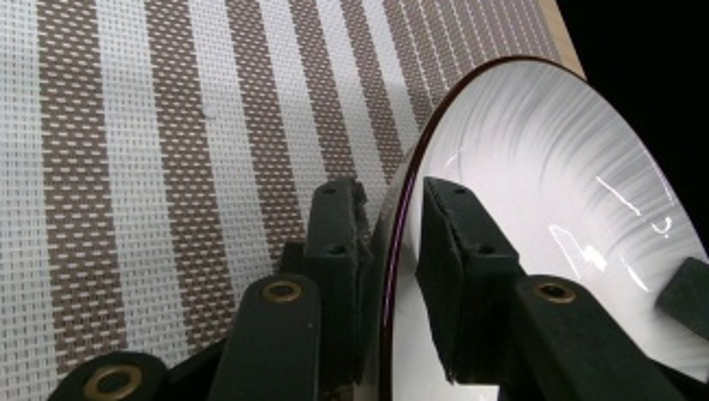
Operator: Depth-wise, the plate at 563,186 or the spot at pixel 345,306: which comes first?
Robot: The spot at pixel 345,306
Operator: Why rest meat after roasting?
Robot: Resting helps the meat keep its juices when it is cut.
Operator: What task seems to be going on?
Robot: The robot seems to be picking up or placing a dish.
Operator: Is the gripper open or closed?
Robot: Mostly closed, slightly apart
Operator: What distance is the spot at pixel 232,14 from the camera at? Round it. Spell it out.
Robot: Thirteen centimetres
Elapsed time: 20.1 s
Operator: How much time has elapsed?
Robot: 20.1 seconds
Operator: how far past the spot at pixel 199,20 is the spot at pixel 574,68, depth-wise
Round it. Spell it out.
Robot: Seventeen centimetres
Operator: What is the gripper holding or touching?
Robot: It has the dark rim of a shiny white dish between its fingers.
